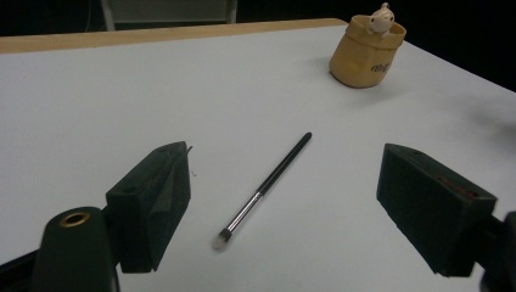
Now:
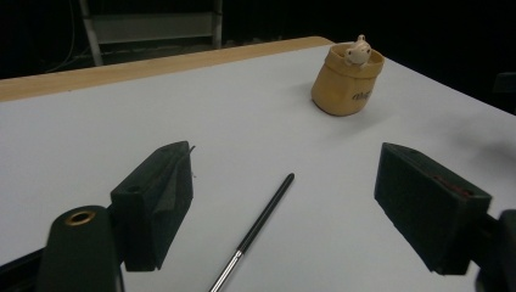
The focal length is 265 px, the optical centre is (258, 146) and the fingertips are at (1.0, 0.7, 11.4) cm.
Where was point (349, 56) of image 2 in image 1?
[372, 24]
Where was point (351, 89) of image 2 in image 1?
[370, 60]
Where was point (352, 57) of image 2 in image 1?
[374, 25]
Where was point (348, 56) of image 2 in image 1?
[371, 24]
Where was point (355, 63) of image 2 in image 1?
[377, 32]
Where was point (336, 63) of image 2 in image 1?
[357, 33]
